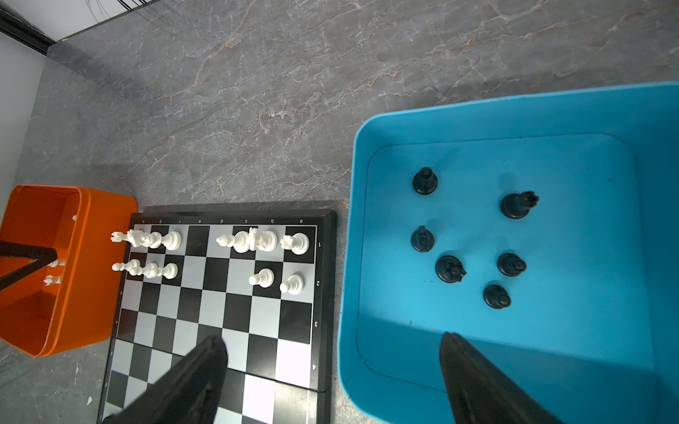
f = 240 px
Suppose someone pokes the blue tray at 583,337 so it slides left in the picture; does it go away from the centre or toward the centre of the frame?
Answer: Toward the centre.
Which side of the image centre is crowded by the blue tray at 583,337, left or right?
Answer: Right.
